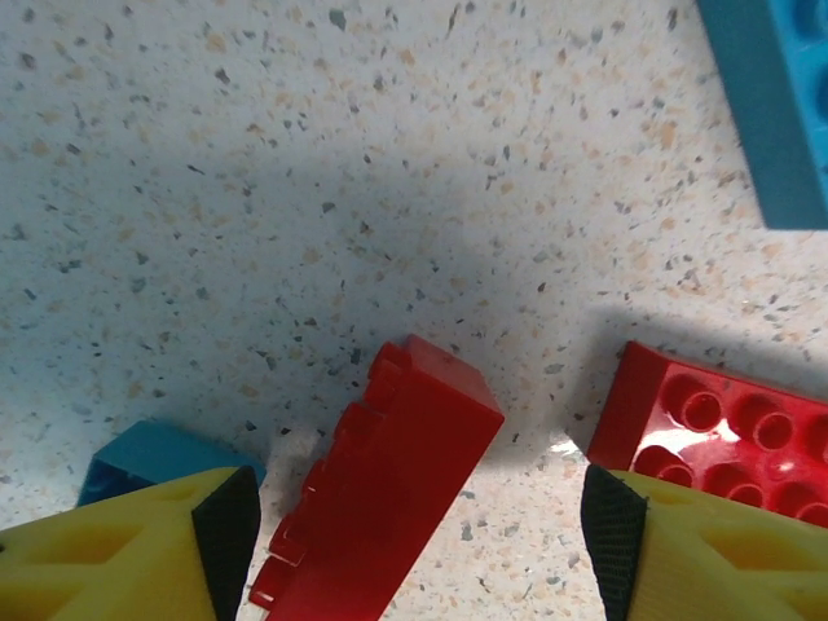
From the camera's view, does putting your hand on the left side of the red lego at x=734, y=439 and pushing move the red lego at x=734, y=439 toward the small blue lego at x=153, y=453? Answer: no
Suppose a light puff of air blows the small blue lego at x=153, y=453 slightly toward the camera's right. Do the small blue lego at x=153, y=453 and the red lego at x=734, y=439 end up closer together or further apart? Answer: closer together
